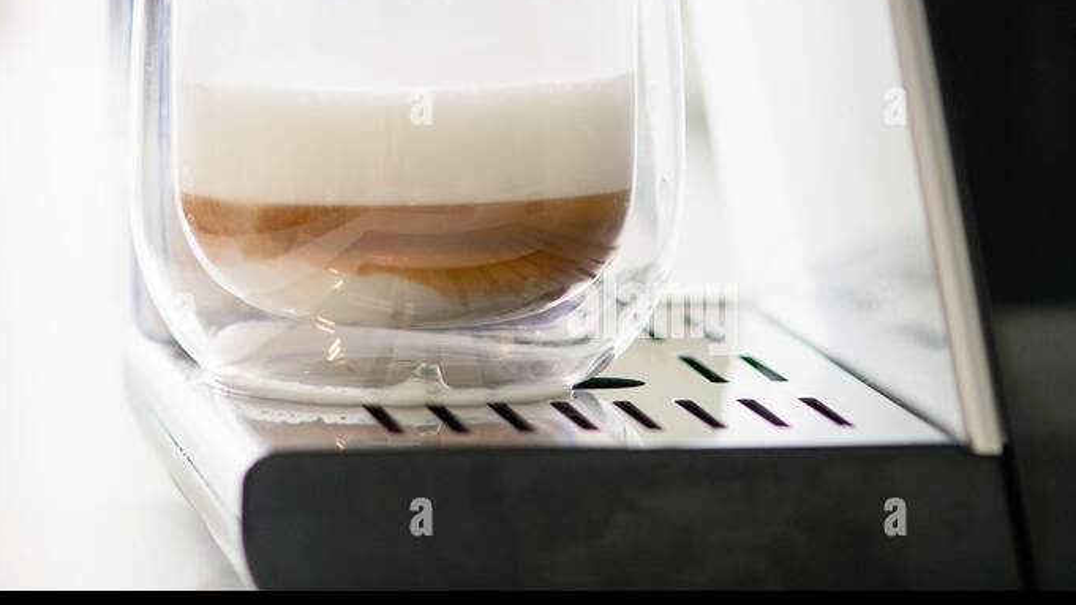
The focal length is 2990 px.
camera range to the spot at pixel x=272, y=81:
49.1 centimetres.
line length the drip tray at x=591, y=480 to the layered coffee drink at x=406, y=198:
5.4 centimetres.
the drip tray at x=591, y=480 observed depth:
46.3 centimetres.
dist the glass cup at x=403, y=59 to the spot at pixel x=411, y=305:
4.1 centimetres.
camera depth of the layered coffee drink at x=406, y=198:
48.3 centimetres.
